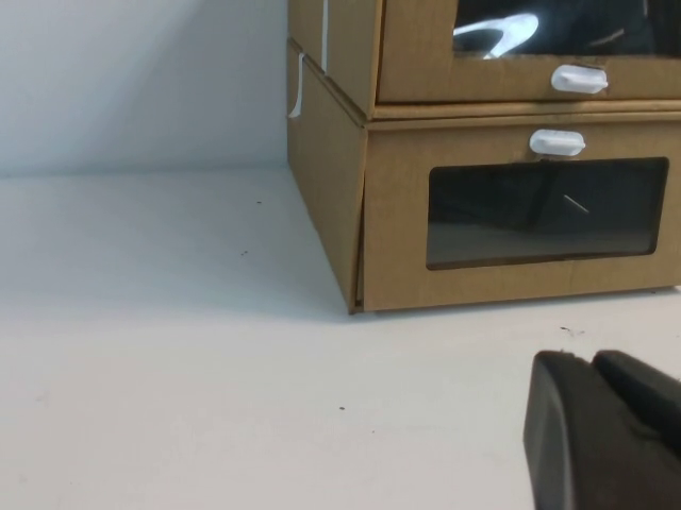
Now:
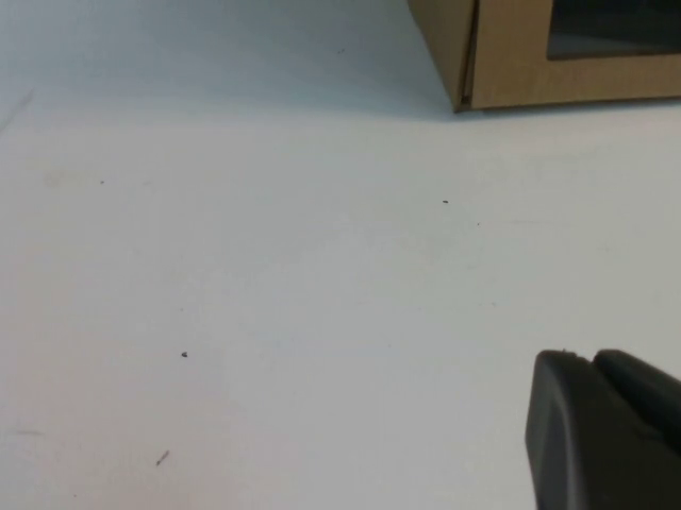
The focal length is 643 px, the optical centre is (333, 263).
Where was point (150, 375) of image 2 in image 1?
out of view
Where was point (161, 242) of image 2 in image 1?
[49, 468]
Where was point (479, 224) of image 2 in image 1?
[373, 432]
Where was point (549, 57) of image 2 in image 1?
[429, 267]
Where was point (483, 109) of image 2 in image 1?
[375, 311]
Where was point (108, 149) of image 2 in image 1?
[1, 361]
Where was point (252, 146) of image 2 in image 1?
[153, 353]
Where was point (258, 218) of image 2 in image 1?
[154, 434]
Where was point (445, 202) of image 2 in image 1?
[341, 409]
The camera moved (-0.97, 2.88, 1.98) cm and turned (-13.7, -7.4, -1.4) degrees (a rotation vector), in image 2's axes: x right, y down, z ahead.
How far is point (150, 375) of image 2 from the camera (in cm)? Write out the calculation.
In image 1: out of view, so can't triangulate
Estimated depth ≈ 27.5 cm
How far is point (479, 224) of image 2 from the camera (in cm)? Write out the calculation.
In image 1: (373, 432)
Lens distortion: small
Without the rotation = (373, 432) rotated by (13.7, 7.4, 1.4) degrees = (453, 278)
Parallax in y = 278 − 224 = 54 px
Pixels from centre = 278 − 263 = 15 px
Depth = (focal length × move down − pixels from centre × move ahead) ÷ parallax = (643 × 2.88 − 15 × 1.98) ÷ 54 = (1851.84 − 29.7) ÷ 54 = 1822.14 ÷ 54 = 33.7 cm
